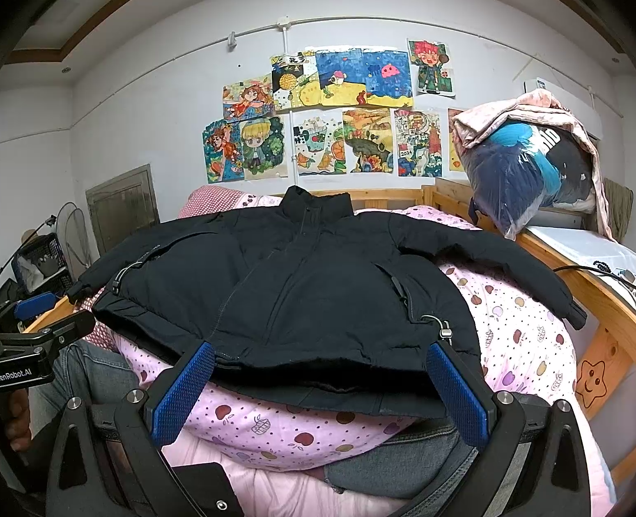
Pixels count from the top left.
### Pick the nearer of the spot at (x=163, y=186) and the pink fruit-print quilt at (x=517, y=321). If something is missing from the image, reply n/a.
the pink fruit-print quilt at (x=517, y=321)

